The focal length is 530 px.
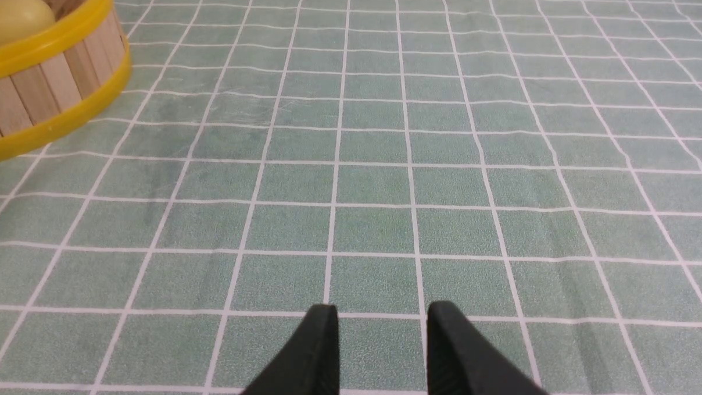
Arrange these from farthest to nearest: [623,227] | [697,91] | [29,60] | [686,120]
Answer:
[697,91], [686,120], [29,60], [623,227]

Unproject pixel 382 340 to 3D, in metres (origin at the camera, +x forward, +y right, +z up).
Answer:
(0.249, 0.015, -0.068)

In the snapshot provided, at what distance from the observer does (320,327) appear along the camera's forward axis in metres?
0.101

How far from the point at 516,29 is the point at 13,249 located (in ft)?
1.471

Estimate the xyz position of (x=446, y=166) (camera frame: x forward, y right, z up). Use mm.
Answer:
(349, 63, 20)

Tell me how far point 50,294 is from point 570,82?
39.5 centimetres

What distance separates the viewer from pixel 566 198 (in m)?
0.326

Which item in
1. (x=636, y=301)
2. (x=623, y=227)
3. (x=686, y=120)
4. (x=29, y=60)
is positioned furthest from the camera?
(x=686, y=120)

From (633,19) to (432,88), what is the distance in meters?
0.257

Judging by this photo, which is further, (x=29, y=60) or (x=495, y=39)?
(x=495, y=39)

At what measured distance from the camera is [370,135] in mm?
375

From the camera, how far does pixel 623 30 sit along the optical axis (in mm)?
509

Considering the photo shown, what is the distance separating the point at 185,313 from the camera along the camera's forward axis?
260mm

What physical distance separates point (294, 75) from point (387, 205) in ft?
0.562

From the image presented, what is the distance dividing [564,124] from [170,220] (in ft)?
0.923

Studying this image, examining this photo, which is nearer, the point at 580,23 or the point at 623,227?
the point at 623,227

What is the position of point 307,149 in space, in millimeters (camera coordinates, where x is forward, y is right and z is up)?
(361, -30, 33)

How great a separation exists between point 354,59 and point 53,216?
0.264 meters

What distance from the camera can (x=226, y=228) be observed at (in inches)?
11.97

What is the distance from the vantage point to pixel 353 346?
0.811 feet

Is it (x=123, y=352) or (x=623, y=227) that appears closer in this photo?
(x=123, y=352)

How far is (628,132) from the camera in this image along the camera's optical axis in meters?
0.380

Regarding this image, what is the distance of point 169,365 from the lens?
0.787ft
